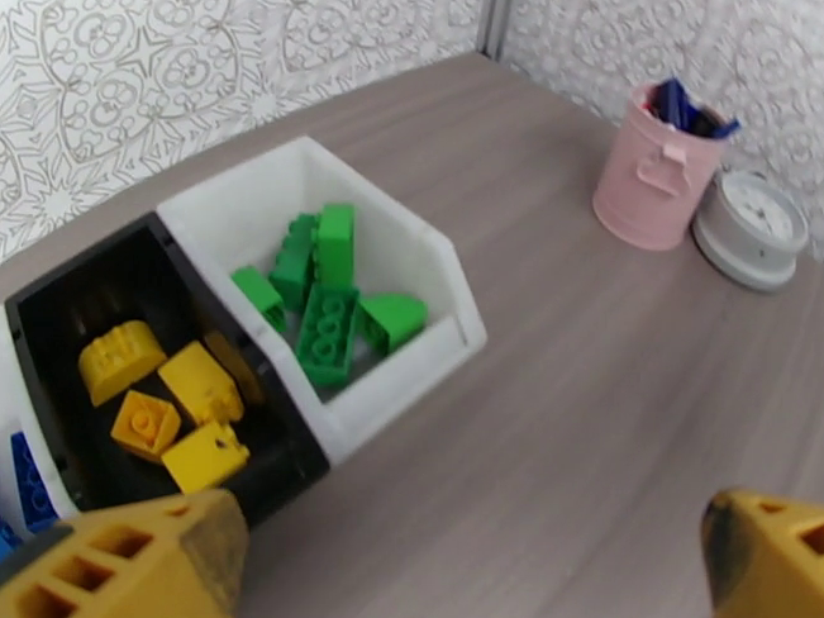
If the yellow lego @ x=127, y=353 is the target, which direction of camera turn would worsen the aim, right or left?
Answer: Right.
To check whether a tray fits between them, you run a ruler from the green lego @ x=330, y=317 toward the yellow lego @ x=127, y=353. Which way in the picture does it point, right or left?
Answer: Left.
